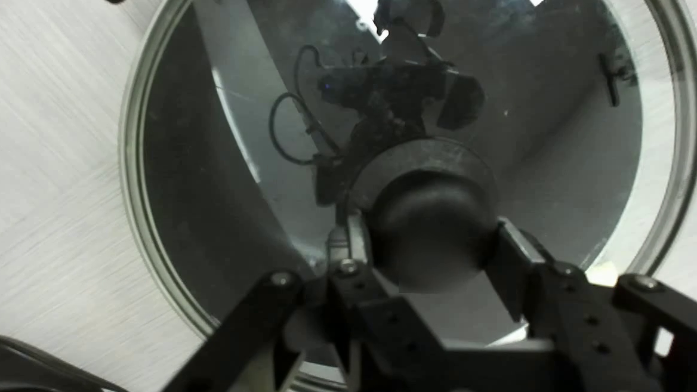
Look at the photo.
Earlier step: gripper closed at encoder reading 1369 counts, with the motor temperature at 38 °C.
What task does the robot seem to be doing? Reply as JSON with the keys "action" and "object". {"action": "gripping by the knob, to lift or place", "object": "glass lid"}
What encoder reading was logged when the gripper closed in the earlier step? The encoder reading was 1369 counts.
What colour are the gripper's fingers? Black
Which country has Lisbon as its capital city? Portugal
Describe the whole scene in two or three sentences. A black robotic gripper is closed around the dark round knob of a glass lid with a metal rim. The glass reflects the robot and its cables, and a pale surface is visible around the lid. Part of a dark object or cable can be seen in the lower left corner.
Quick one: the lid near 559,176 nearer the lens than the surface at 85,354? yes
